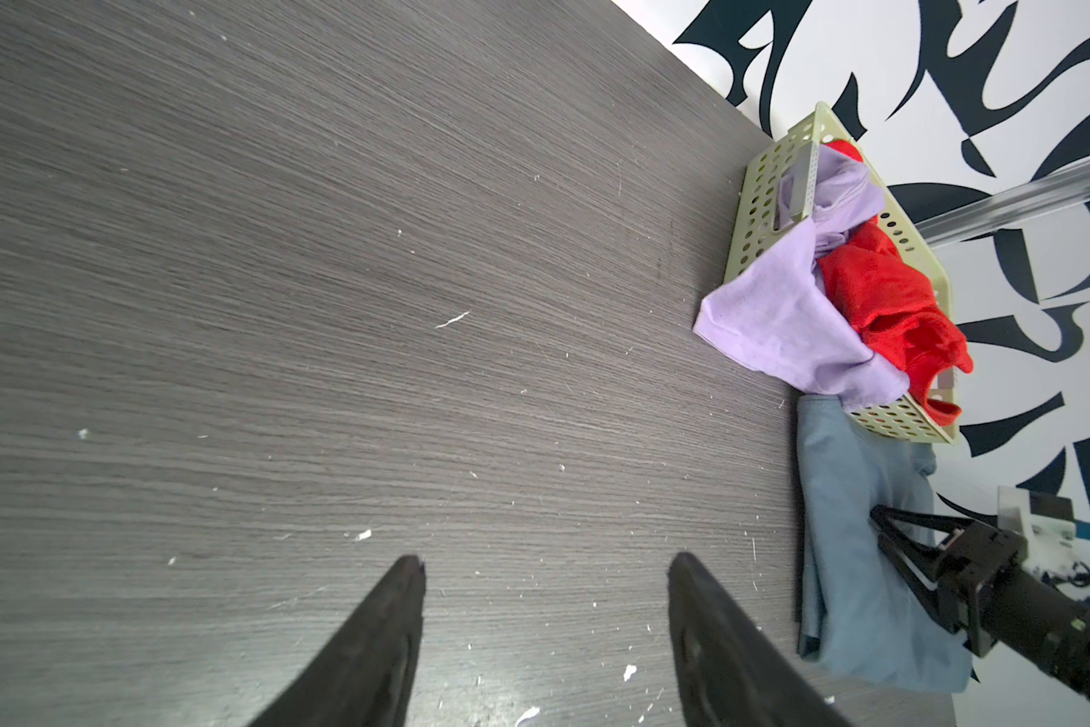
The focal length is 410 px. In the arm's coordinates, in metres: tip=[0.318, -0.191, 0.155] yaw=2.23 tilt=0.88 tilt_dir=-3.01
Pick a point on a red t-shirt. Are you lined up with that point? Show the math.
Red t-shirt: pixel (878, 295)
Where the gripper would land if lowered straight down: (394, 519)
Error right in the picture ~ 0.327 m
Error up in the picture ~ 0.141 m
Picture right, in the arm's axes = (cos(yaw), sin(yaw)) = (cos(2.23), sin(2.23)) = (-0.612, 0.790)
Picture up, in the arm's axes = (-sin(yaw), cos(yaw)) = (-0.790, -0.612)
Move = error right * picture right + error up * picture up = 0.327 * (-0.612, 0.790) + 0.141 * (-0.790, -0.612) = (-0.312, 0.172) m
Target = tip + move = (0.318, -0.191) + (-0.312, 0.172) = (0.006, -0.019) m
Distance to move = sqrt((-0.312)**2 + 0.172**2) = 0.356 m
Lined up (within 0.02 m)? 0.356 >= 0.02, so no
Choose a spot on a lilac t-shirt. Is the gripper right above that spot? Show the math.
Lilac t-shirt: pixel (777, 328)
Where the gripper would land if lowered straight down: (394, 519)
Error right in the picture ~ 0.294 m
Error up in the picture ~ 0.129 m
Picture right, in the arm's axes = (cos(yaw), sin(yaw)) = (cos(2.23), sin(2.23)) = (-0.612, 0.790)
Picture up, in the arm's axes = (-sin(yaw), cos(yaw)) = (-0.790, -0.612)
Move = error right * picture right + error up * picture up = 0.294 * (-0.612, 0.790) + 0.129 * (-0.790, -0.612) = (-0.282, 0.153) m
Target = tip + move = (0.318, -0.191) + (-0.282, 0.153) = (0.036, -0.038) m
Distance to move = sqrt((-0.282)**2 + 0.153**2) = 0.321 m
Lined up (within 0.02 m)? 0.321 >= 0.02, so no
